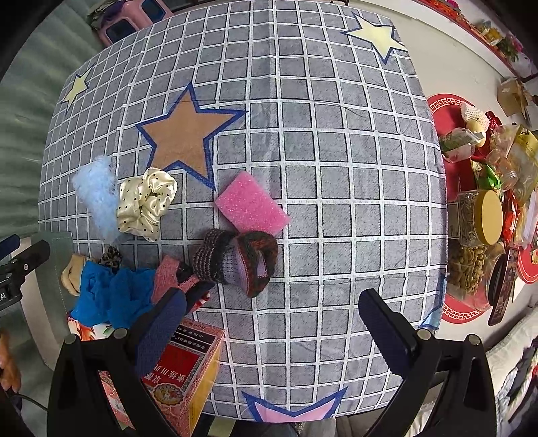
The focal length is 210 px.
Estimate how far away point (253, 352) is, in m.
0.234
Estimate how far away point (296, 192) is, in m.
0.224
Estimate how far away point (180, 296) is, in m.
0.099
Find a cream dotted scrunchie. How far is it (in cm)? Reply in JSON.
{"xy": [146, 203], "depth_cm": 19.6}
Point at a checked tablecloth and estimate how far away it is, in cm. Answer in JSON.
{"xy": [336, 167], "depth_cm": 22.1}
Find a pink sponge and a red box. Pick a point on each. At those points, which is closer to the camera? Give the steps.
Pink sponge: pixel (252, 207), depth ≈ 20.7 cm
Red box: pixel (188, 366), depth ≈ 15.1 cm
Compare the depths: 15.1 < 20.7
Closer: red box
